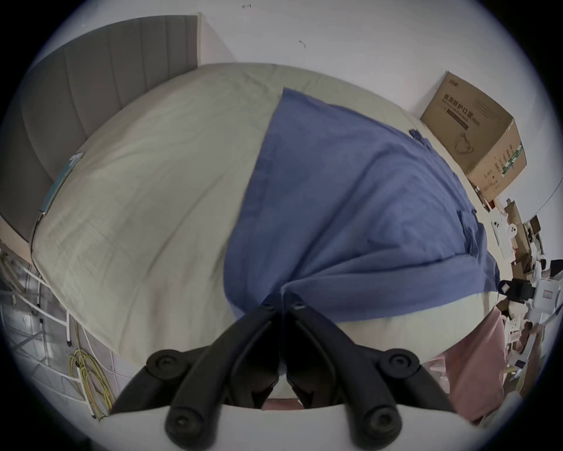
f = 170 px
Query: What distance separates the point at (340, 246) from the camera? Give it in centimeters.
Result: 15.9cm.
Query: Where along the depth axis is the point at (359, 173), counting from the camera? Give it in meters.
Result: 0.211m.
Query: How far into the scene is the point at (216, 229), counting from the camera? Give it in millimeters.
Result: 144mm.
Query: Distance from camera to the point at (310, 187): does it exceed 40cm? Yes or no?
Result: No.
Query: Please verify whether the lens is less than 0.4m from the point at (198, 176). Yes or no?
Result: Yes.
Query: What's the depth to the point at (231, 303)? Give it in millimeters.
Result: 120mm.
